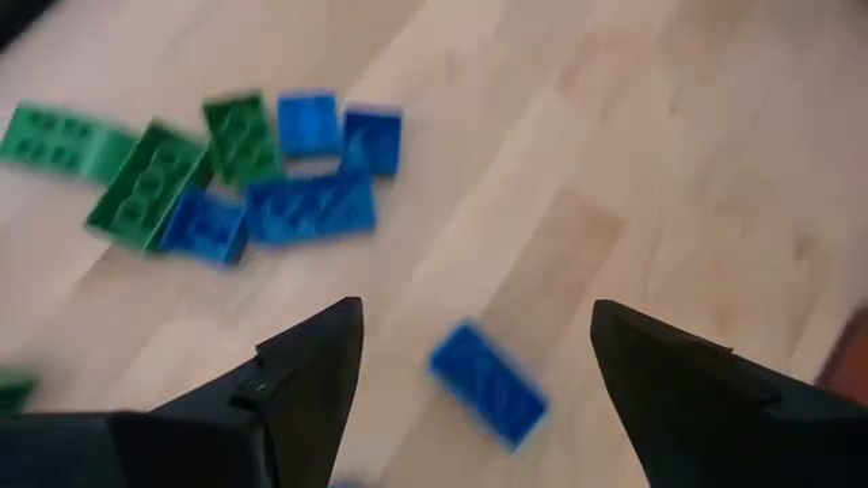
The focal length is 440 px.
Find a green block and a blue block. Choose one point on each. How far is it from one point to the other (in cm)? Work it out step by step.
Green block: pixel (58, 141), depth ≈ 21.7 cm
Blue block: pixel (471, 366), depth ≈ 23.2 cm
Gap across the image ≈ 23.7 cm
Depth gap = 23.2 − 21.7 = 1.5 cm
Distance = √(gap across the image² + depth gap²) = √(23.7² + 1.5²) = 23.7 cm
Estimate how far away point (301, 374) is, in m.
0.069
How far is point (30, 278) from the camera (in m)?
0.221
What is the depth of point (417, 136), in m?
0.266
